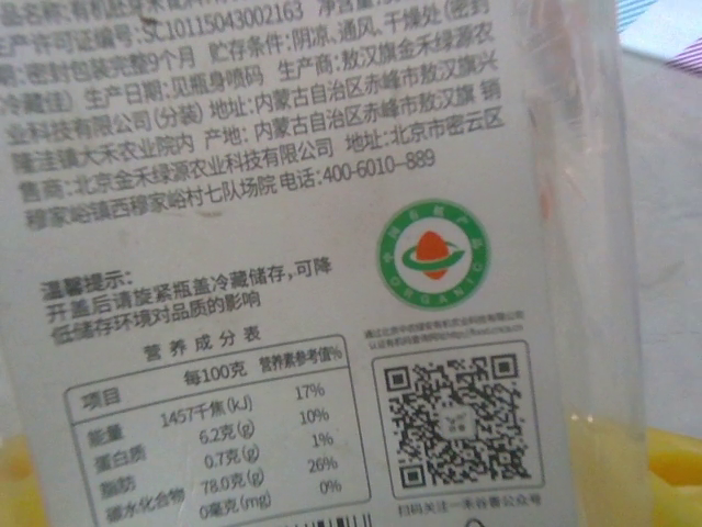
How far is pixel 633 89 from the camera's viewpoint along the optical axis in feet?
1.566

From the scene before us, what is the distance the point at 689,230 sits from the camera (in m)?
0.446

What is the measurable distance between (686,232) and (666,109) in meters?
0.149

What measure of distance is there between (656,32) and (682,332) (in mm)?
329

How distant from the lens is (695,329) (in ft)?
1.360

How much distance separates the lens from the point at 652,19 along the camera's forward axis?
0.456 metres

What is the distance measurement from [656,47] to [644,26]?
1.67 inches

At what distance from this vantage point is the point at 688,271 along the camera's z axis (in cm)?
43.1

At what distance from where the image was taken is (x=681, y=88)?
1.639 ft

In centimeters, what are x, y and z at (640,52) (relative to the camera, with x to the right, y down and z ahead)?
(34.4, -24.8, 49.7)

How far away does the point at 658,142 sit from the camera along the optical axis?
46.7 centimetres

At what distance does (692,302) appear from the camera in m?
0.422

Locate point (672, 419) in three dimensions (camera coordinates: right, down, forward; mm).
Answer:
(293, 138, 381)
